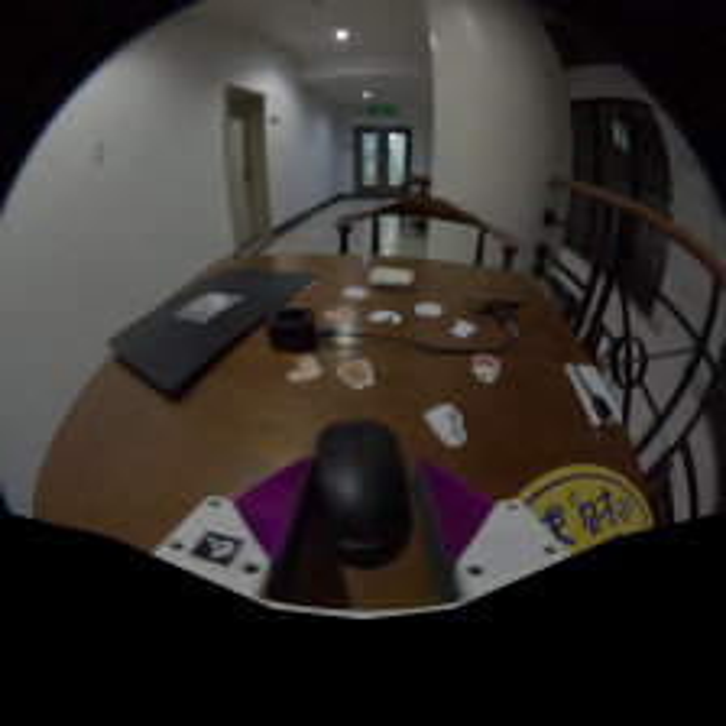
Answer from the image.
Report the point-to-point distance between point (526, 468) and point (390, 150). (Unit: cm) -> 690.6 centimeters
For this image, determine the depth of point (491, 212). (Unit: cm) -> 115.3 centimeters
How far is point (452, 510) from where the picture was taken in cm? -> 9.8 centimeters
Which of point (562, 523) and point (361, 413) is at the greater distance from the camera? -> point (361, 413)
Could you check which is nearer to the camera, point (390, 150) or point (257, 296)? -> point (257, 296)
